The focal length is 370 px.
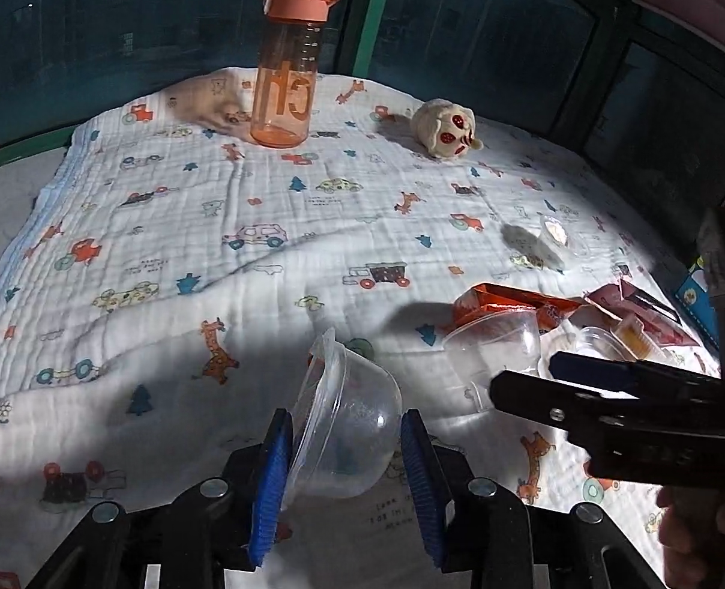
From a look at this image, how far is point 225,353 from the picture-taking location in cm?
20.9

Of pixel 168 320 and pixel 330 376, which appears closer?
pixel 330 376

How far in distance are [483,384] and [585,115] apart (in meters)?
0.922

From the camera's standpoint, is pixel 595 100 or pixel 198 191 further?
pixel 595 100

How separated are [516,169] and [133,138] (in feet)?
1.928

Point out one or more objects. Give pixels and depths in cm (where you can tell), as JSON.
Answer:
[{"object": "clear plastic cup", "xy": [495, 342]}, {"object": "small clear plastic tub", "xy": [348, 426]}, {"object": "printed white blanket", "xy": [237, 243], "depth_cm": 28.2}]

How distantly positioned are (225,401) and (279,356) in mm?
44

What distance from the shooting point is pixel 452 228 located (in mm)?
366

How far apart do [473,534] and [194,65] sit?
58.5 cm

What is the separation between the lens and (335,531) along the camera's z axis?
0.151 meters

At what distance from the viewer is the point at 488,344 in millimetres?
205

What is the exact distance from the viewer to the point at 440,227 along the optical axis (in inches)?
14.18

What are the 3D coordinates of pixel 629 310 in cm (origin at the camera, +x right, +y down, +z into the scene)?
(25.4, 0.9, 28.3)

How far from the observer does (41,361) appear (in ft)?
0.551

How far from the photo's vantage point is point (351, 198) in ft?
1.197

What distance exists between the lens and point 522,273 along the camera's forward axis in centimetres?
34.2

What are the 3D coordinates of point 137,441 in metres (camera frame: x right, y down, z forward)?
(-0.118, 0.075, 0.157)

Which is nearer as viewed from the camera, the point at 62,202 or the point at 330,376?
the point at 330,376
